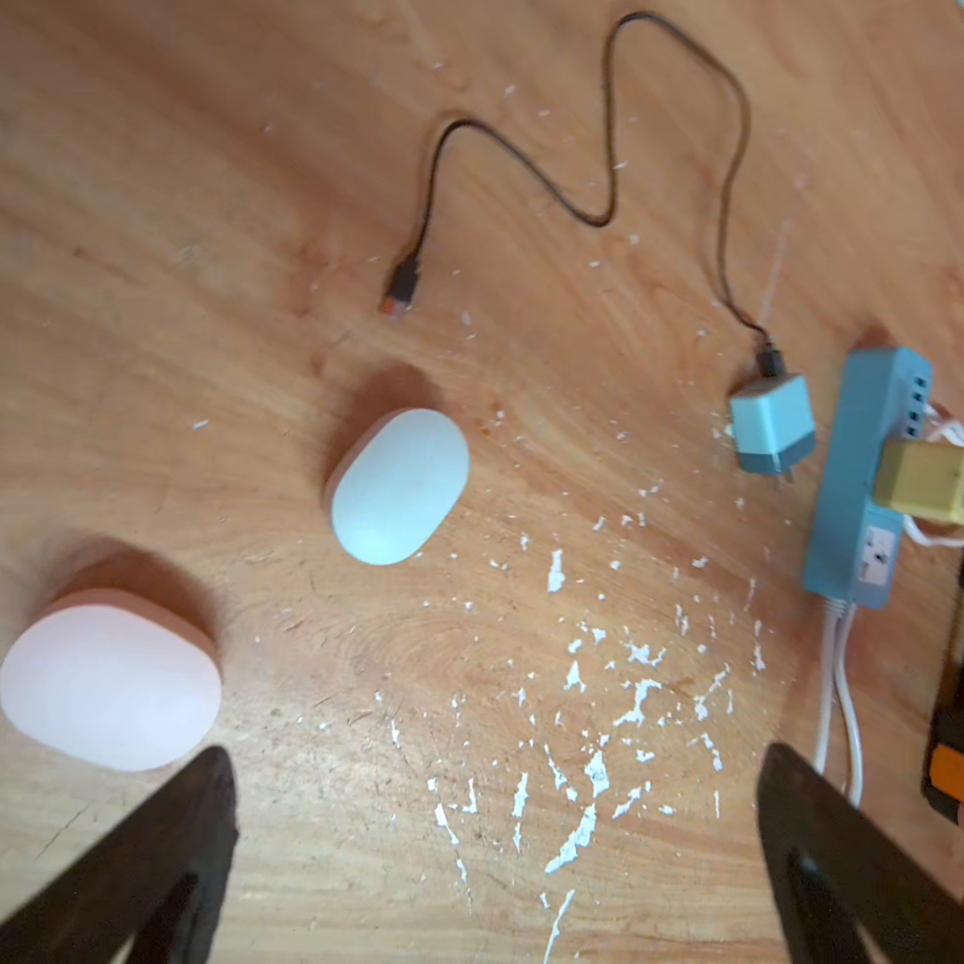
Which is farther from the tips of the gripper's fingers, the pale blue earbud case at (398, 484) or the pale blue adapter?
The pale blue adapter.
Which of the pink case at (109, 676) and the power strip is the more distant one from the gripper's fingertips?
The power strip.
